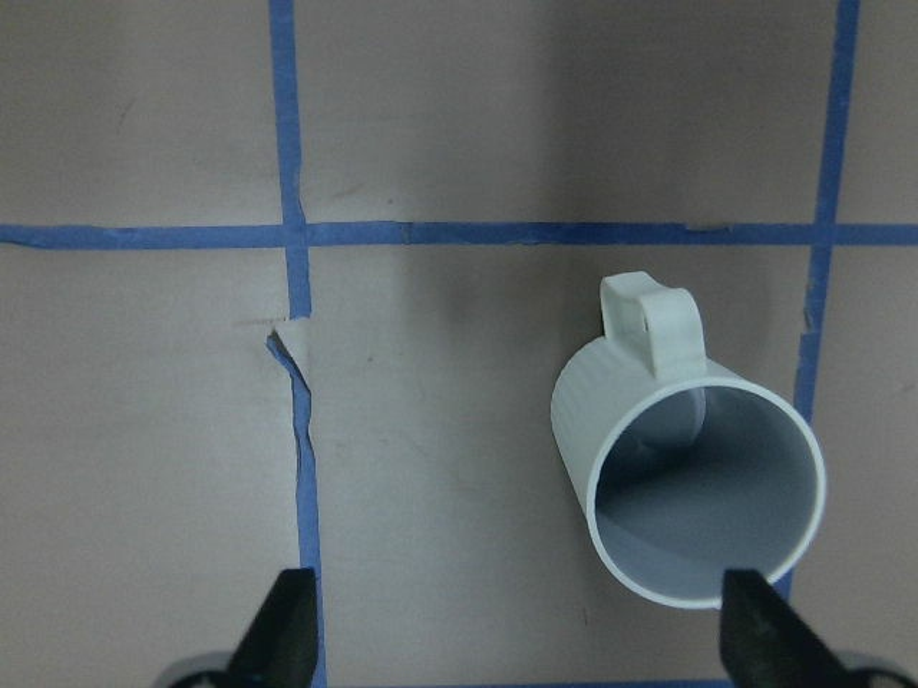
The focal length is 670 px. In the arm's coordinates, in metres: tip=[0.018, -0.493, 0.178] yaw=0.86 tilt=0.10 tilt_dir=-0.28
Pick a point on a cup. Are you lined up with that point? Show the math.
Cup: at (696, 469)
Where the gripper would land: (477, 400)
Error right in the image ≈ 0.099 m
Error up in the image ≈ -0.031 m
Image right, in the arm's axes = (cos(yaw), sin(yaw)) = (cos(0.86), sin(0.86)) = (0.652, 0.758)
Image up, in the arm's axes = (-sin(yaw), cos(yaw)) = (-0.758, 0.652)
Move = error right × image right + error up × image up = 0.099 × (0.652, 0.758) + (-0.031) × (-0.758, 0.652) = (0.088, 0.055) m
Goal = tip + move = (0.018, -0.493) + (0.088, 0.055) = (0.106, -0.438) m
Distance to move = √(0.088² + 0.055²) = 0.104 m
Lined up (within 0.02 m)? 0.104 ≥ 0.02, so no
